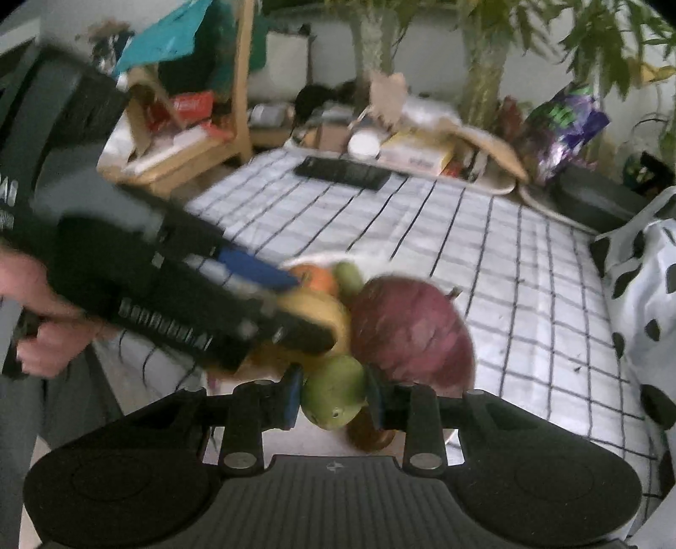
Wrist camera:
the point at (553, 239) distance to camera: 36.0 centimeters
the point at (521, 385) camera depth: 22.0 centimeters
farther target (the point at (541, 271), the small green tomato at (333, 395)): the point at (541, 271)
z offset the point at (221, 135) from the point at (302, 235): 41.9 centimeters
